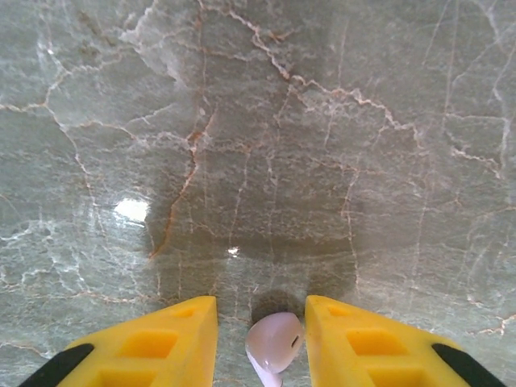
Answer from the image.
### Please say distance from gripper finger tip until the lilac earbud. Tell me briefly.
Distance is 0.4 inches.

